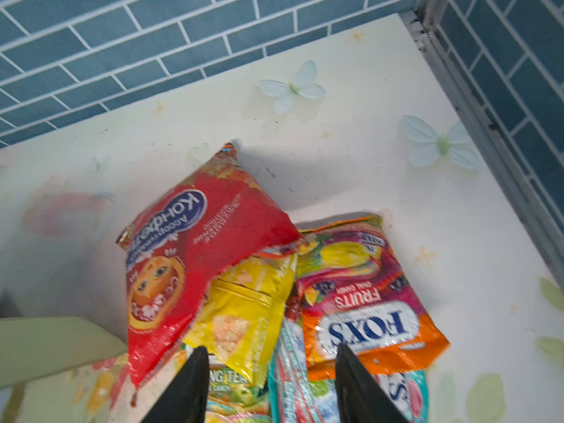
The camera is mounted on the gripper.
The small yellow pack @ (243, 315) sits 0.253 m from the camera.
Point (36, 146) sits 0.456 m from the camera.
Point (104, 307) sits 0.327 m from the camera.
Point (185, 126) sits 0.425 m from the camera.
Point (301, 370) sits 0.244 m from the camera.
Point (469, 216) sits 0.318 m from the camera.
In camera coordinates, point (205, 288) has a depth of 0.188 m.
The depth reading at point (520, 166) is 0.378 m.
